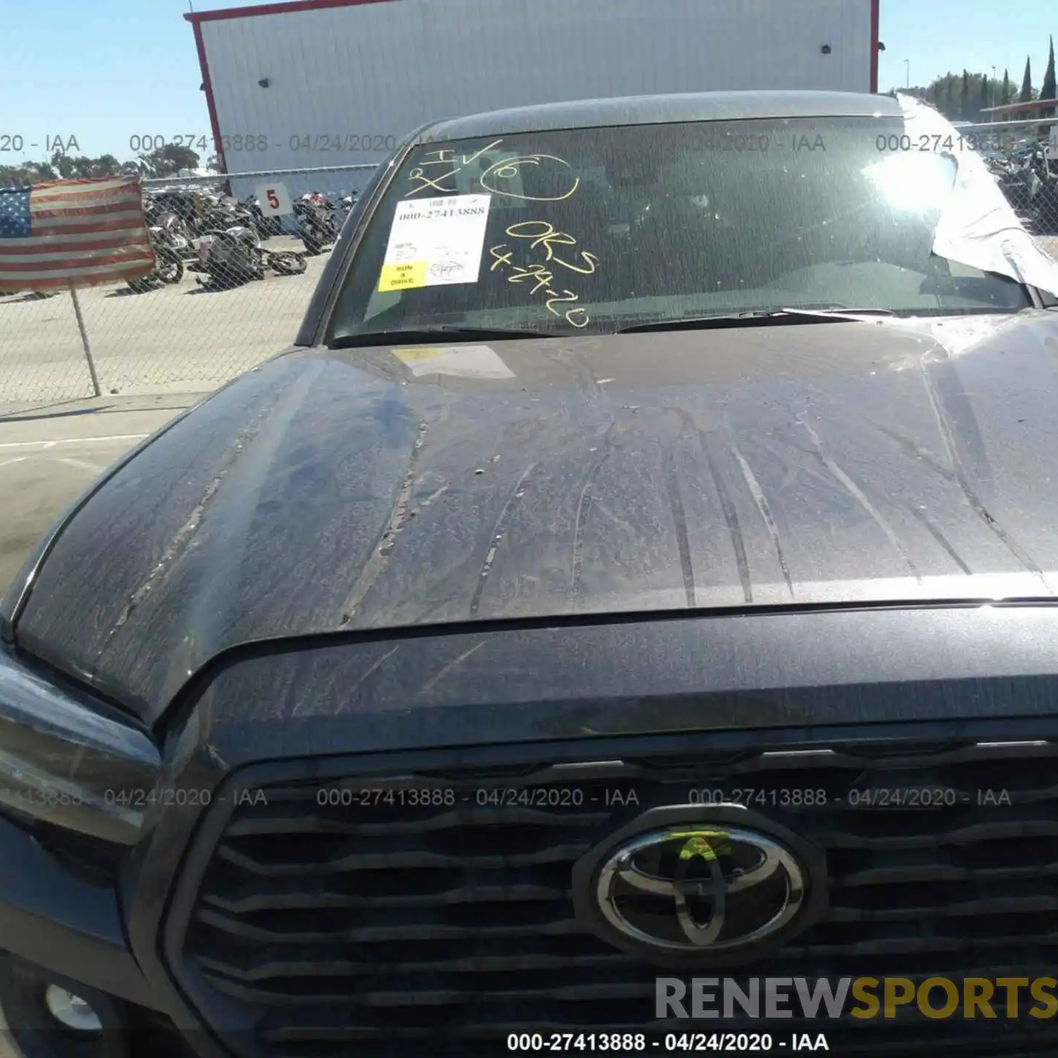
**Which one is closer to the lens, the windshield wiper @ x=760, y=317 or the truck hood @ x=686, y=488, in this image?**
truck hood

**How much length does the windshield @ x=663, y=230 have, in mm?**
1135

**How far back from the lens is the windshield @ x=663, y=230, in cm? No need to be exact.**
269

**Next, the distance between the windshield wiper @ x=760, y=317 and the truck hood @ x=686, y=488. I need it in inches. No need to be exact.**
28

